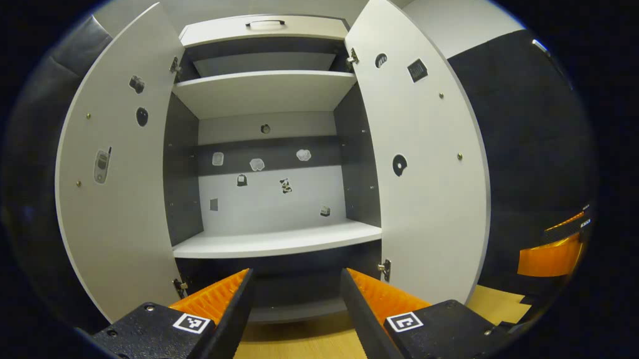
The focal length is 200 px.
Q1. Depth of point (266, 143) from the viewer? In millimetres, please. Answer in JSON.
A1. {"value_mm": 626}

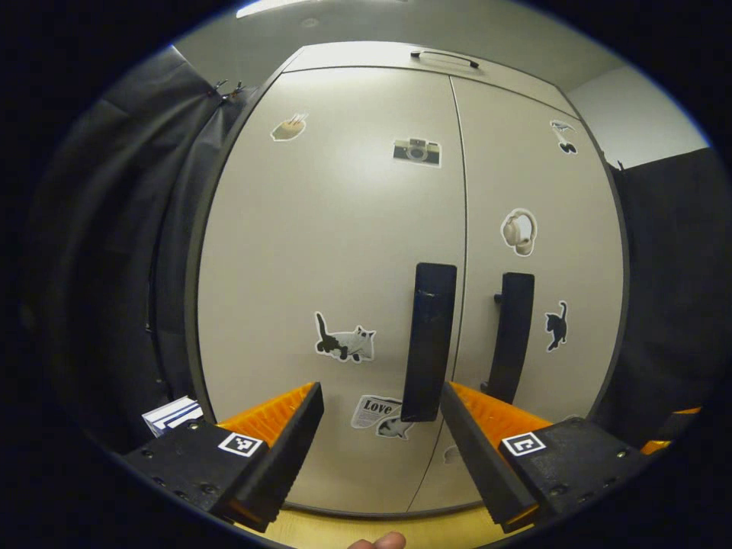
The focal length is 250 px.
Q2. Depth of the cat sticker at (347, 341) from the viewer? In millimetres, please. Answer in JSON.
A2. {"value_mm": 184}

